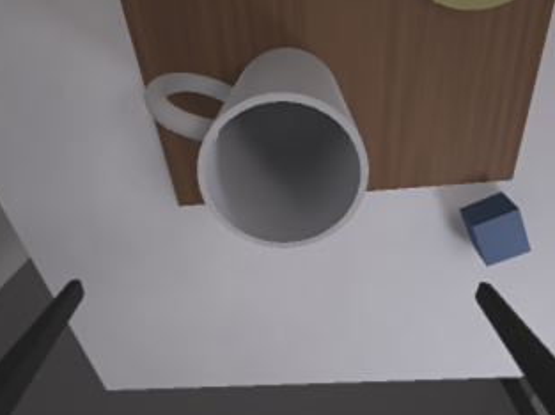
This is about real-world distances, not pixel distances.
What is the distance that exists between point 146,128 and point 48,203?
110 millimetres

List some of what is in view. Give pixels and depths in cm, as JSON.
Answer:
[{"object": "mug", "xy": [272, 148], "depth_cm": 25.9}, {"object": "block", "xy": [495, 229], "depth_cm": 26.5}]

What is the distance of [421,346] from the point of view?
1.201ft

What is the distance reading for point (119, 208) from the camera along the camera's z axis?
296 millimetres

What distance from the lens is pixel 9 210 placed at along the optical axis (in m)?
0.301

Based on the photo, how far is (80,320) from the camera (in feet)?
1.194

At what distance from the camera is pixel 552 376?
0.074 m

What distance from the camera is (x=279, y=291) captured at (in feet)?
1.101

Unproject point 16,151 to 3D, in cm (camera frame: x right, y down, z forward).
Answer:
(-19.3, -4.1, 27.4)

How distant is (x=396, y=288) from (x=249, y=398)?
152.9 cm

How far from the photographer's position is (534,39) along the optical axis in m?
0.224

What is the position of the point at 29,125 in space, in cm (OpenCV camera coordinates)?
(-17.6, -5.8, 26.3)

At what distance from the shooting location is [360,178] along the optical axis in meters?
0.151
